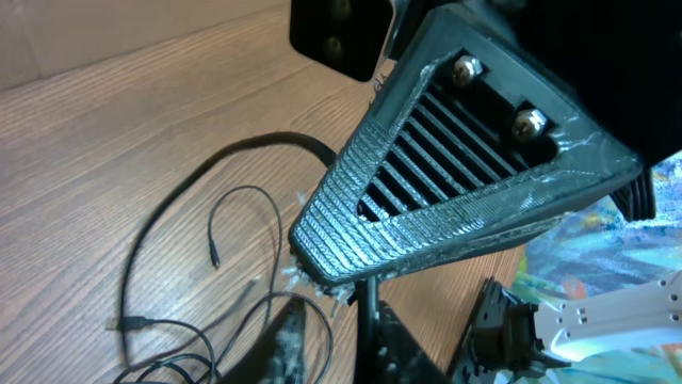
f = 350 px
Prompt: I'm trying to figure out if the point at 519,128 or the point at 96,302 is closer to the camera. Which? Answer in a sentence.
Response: Of the point at 519,128 and the point at 96,302, the one in front from the camera's view is the point at 519,128.

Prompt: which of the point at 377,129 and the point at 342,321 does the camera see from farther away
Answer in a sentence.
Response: Comparing how far the point at 377,129 and the point at 342,321 are from the camera, the farther is the point at 342,321.

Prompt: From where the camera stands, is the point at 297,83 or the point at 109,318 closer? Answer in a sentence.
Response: In the depth comparison of the point at 297,83 and the point at 109,318, the closer one is the point at 109,318.

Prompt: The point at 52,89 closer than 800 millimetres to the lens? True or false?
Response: True

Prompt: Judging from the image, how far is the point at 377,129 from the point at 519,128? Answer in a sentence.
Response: The actual distance between the point at 377,129 and the point at 519,128 is close to 35 millimetres.

